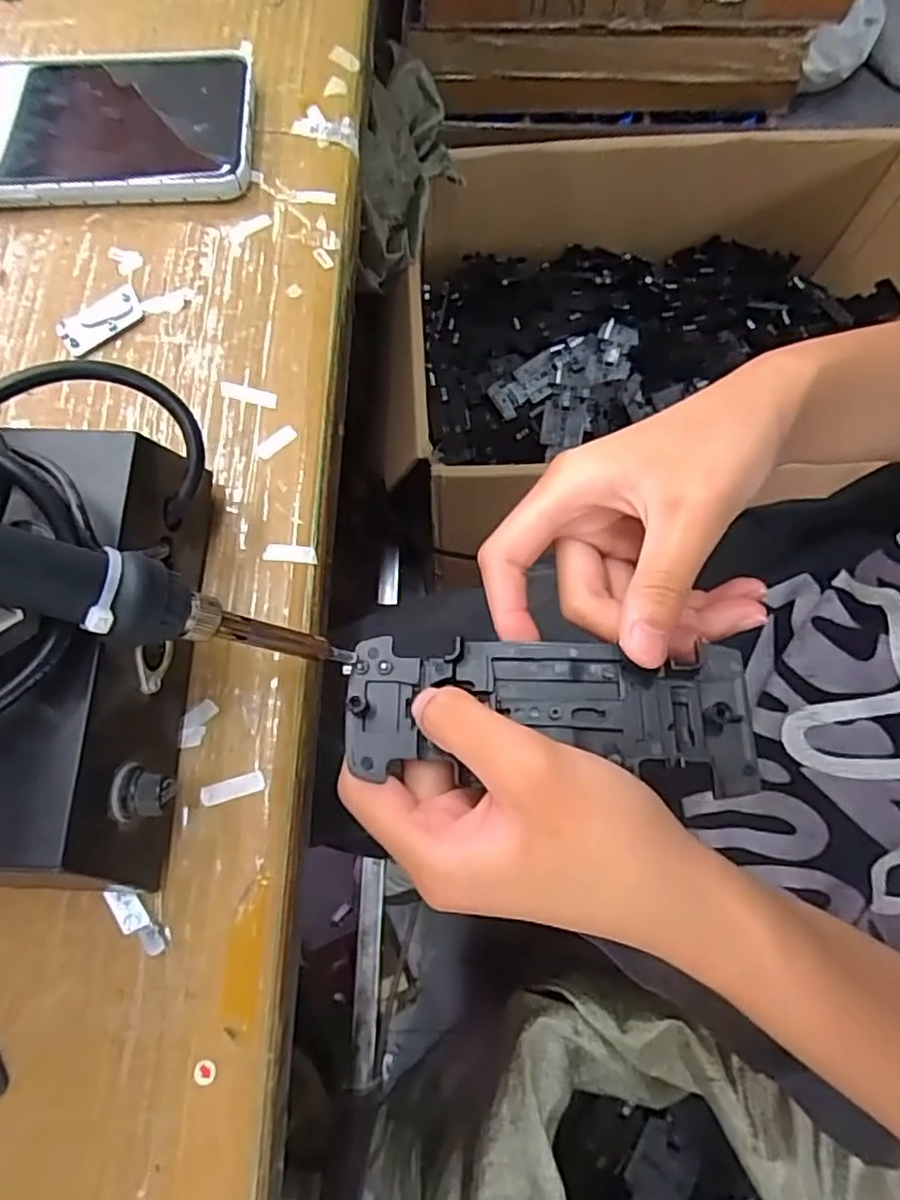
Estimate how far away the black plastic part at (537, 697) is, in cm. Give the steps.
Opposite edges: (343, 713), (751, 721)
Physical size ~ 13.3 cm
Apparent size = sqrt((751 - 343)**2 + (721 - 713)**2) = 408 px
Focal length ~ 670 px
Depth = focal length * physical size / apparent size = 670 * 13.3 / 408 = 21.8 cm
